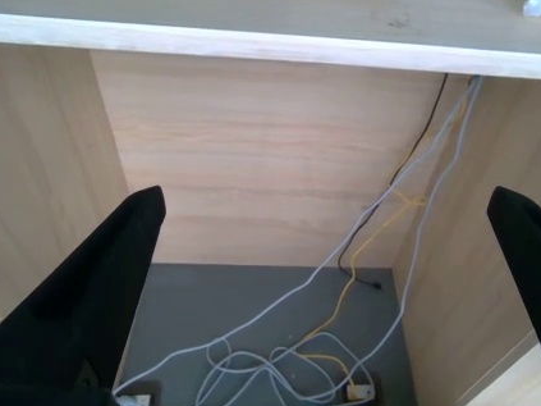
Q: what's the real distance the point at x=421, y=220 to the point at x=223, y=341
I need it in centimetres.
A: Close to 61.6cm.
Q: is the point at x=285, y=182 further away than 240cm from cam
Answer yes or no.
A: no
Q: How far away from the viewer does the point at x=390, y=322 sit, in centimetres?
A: Approximately 118.8cm.
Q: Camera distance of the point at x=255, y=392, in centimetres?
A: 107.0cm.
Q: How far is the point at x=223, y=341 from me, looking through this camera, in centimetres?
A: Close to 115.1cm.
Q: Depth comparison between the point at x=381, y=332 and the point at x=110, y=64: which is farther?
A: The point at x=381, y=332, by depth.
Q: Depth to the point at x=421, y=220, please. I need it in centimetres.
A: Around 107.6cm.
